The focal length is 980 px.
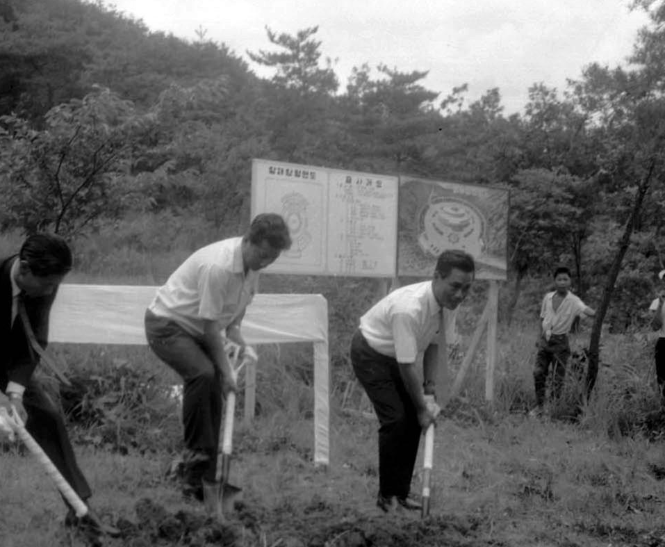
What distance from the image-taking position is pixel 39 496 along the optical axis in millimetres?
5169

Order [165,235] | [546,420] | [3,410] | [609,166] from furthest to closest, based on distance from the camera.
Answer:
[165,235] > [609,166] > [546,420] > [3,410]

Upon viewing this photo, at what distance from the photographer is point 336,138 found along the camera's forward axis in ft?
99.5

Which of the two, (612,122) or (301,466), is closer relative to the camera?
(301,466)

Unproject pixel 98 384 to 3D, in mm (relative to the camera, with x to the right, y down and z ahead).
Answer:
(-1703, 802, 7065)

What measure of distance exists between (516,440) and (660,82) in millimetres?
3894

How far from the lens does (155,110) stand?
10585mm

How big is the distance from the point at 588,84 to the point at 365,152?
69.6 feet

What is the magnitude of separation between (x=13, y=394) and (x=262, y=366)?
458 cm

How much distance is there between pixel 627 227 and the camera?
1019 cm

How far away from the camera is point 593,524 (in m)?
5.85

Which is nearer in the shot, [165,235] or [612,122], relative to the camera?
[612,122]

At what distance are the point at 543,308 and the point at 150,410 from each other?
469 cm

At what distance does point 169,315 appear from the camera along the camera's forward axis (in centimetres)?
526

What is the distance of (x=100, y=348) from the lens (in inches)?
299

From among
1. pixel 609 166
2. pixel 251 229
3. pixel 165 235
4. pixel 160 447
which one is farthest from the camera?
pixel 165 235

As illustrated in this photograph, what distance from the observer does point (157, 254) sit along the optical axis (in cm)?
1957

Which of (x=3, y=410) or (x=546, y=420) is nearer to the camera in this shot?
(x=3, y=410)

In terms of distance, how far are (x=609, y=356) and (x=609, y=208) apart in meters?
8.62

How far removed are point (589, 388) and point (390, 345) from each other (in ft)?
15.9

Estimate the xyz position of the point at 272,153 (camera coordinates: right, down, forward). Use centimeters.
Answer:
(-167, -335, 2757)

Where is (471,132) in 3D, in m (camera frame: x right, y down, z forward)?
(4.48, -4.56, 32.35)

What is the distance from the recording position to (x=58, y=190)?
10505 millimetres
